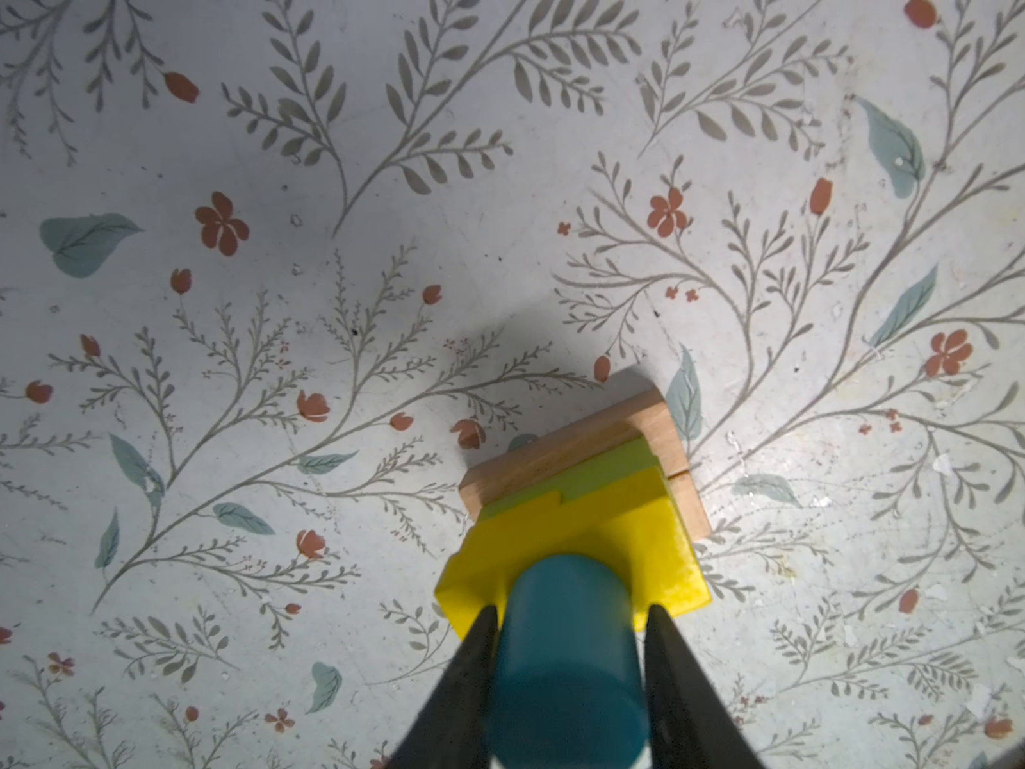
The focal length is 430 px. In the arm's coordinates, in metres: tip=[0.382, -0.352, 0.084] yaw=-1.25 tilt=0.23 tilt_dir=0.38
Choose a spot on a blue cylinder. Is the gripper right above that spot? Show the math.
Blue cylinder: at (567, 703)
Going straight down, the gripper lands at: (566, 635)
Error right in the image ≈ 0.000 m
Error up in the image ≈ 0.005 m, after correcting for the viewing angle (in raw pixels, the point is below the landing spot)
Image right, in the arm's axes = (cos(yaw), sin(yaw)) = (cos(-1.25), sin(-1.25)) = (0.315, -0.949)
Image up, in the arm's axes = (-sin(yaw), cos(yaw)) = (0.949, 0.315)
Move = error right × image right + error up × image up = 0.000 × (0.315, -0.949) + 0.005 × (0.949, 0.315) = (0.005, 0.002) m
New position = tip + move = (0.382, -0.352) + (0.005, 0.002) = (0.387, -0.350) m
Length of the move = √(0.005² + 0.002²) = 0.005 m
Lined up (within 0.02 m)? 0.005 < 0.02, so yes
